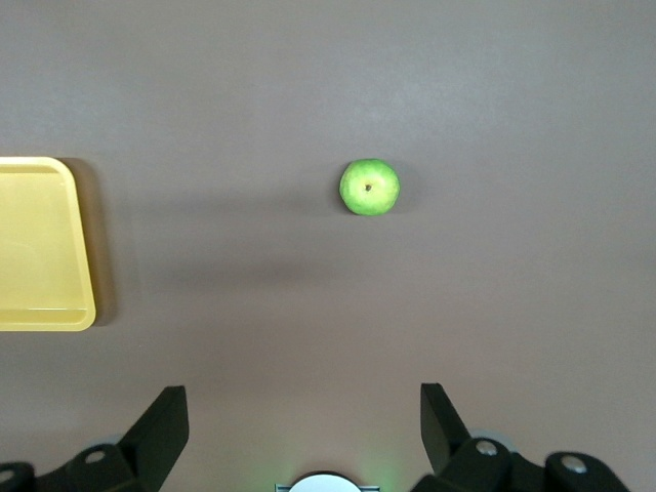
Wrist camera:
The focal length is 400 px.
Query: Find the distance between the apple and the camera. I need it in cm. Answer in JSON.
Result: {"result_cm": 50.4}
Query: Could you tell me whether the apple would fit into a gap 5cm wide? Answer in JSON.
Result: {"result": false}
